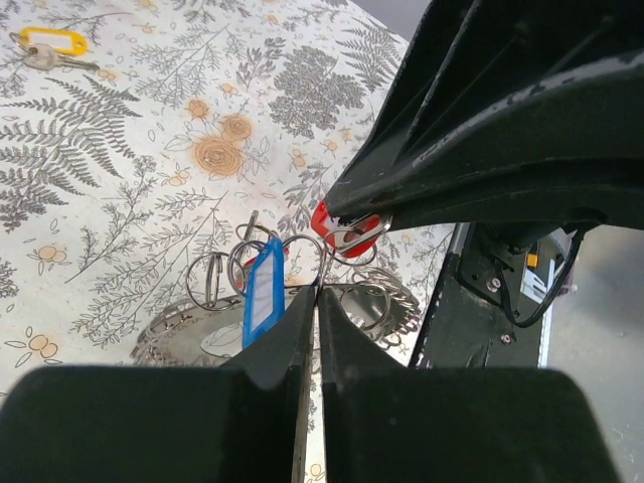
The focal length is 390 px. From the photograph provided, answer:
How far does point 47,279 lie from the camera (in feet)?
0.83

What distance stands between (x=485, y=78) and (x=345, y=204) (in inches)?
2.14

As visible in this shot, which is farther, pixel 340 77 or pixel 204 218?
pixel 340 77

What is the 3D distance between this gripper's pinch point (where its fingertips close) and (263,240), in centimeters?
18.3

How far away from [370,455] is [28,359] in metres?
0.27

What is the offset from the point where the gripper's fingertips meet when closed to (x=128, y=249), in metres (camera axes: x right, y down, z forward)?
(-0.139, -0.017, 0.133)

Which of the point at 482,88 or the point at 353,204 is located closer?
the point at 482,88

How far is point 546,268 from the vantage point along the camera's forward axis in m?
0.45

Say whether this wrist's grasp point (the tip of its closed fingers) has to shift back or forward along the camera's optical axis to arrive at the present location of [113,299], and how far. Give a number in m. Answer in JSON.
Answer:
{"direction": "forward", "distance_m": 0.114}

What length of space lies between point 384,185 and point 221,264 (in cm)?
21.6

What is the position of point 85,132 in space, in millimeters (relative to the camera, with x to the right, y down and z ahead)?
(-193, -92, 312)

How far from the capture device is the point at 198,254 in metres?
0.30

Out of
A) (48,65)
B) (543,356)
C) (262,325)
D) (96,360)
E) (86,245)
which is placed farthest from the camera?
(543,356)

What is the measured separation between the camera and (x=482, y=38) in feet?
0.33

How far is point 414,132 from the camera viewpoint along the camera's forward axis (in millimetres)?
112

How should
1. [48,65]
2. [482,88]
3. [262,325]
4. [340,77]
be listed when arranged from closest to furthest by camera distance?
[482,88], [262,325], [48,65], [340,77]

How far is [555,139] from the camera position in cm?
7.3

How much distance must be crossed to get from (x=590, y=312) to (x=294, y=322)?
0.46 meters

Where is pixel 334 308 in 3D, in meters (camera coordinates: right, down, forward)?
(0.003, 0.019, 0.120)

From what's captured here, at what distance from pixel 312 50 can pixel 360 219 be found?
41.2 cm

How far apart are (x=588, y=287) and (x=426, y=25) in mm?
461

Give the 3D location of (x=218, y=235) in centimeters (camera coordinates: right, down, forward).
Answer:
(-8.5, -0.9, 31.5)

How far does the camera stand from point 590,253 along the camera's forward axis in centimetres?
49.4

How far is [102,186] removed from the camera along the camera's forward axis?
29.6 cm

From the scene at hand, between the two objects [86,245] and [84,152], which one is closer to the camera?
[86,245]

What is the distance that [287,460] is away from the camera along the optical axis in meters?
0.07

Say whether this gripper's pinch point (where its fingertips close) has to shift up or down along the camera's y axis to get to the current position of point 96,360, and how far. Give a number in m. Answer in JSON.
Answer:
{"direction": "down", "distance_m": 0.053}
